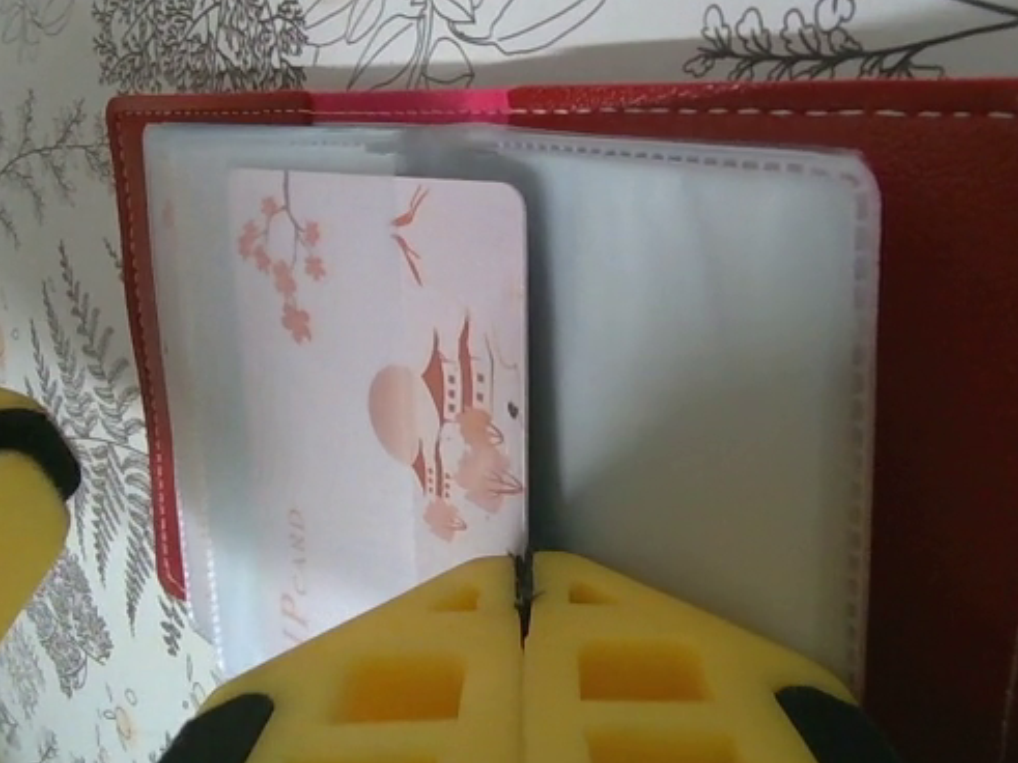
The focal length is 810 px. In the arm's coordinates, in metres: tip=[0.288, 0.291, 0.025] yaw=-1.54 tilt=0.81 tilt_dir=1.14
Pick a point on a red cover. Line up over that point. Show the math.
Red cover: at (1016, 309)
Going straight down, the gripper lands at: (584, 562)
Error right in the picture ≈ 0.046 m
Error up in the picture ≈ 0.037 m
Picture right, in the arm's axes = (cos(yaw), sin(yaw)) = (cos(-1.54), sin(-1.54)) = (0.031, -1.000)
Picture up, in the arm's axes = (-sin(yaw), cos(yaw)) = (1.000, 0.031)
Move = error right × picture right + error up × picture up = 0.046 × (0.031, -1.000) + 0.037 × (1.000, 0.031) = (0.038, -0.045) m
Target = tip + move = (0.288, 0.291) + (0.038, -0.045) = (0.326, 0.246) m
Distance to move = √(0.038² + (-0.045)²) = 0.059 m
Lined up before the move (within 0.02 m)? 0.059 ≥ 0.02, so no
